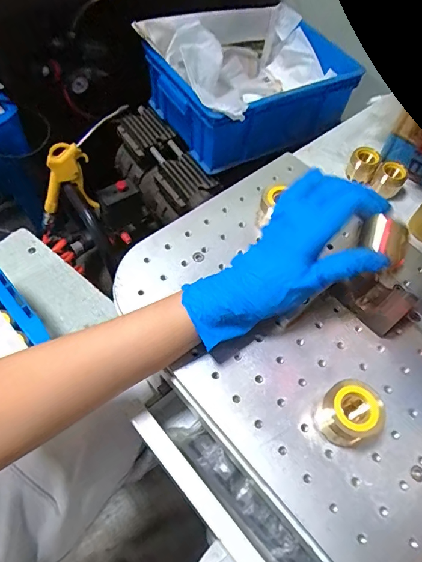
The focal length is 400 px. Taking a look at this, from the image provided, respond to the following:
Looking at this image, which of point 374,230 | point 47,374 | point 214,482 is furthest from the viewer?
point 214,482

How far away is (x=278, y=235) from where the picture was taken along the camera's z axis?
31.8 centimetres

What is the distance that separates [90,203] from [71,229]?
0.069 metres

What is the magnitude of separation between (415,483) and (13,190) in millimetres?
1395

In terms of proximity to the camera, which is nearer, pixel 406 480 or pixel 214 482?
pixel 406 480

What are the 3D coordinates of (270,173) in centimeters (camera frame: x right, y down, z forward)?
(6.6, -11.9, 44.2)

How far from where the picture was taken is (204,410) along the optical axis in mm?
308

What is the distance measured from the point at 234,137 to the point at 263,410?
20.38 inches

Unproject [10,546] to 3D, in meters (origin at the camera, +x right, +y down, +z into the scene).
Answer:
(-0.178, 0.236, 0.350)

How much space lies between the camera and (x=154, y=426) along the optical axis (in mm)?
345

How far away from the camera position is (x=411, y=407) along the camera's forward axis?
318mm

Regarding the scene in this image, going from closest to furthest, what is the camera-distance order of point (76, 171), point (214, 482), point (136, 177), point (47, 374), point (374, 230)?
point (47, 374) < point (374, 230) < point (214, 482) < point (76, 171) < point (136, 177)

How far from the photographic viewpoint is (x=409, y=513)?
0.276m

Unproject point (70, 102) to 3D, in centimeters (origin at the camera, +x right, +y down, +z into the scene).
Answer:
(-30.0, -38.2, 86.1)

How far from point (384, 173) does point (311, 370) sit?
9.74 inches

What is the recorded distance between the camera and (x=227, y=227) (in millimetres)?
402

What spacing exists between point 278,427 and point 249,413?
2.4 cm

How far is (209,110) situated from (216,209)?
30.8cm

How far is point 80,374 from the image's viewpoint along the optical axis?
0.915 ft

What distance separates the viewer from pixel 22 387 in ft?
0.875

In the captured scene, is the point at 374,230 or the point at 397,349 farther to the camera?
the point at 397,349

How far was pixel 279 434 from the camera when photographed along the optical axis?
0.299 metres

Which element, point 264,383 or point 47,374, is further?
point 264,383
